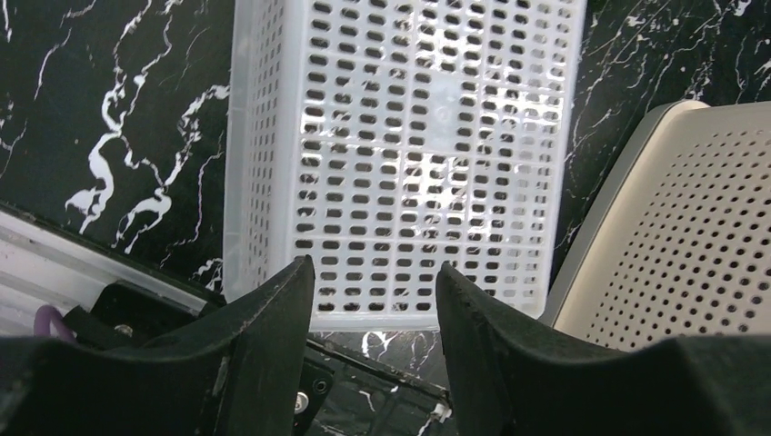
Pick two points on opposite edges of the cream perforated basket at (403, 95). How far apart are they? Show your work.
Real size ~ 24.7 cm
Edge pixels: (226, 165), (562, 165)
Size in pixels = 562 - 226 = 336 px
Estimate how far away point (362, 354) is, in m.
0.356
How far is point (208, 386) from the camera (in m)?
0.063
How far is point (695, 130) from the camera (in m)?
0.355
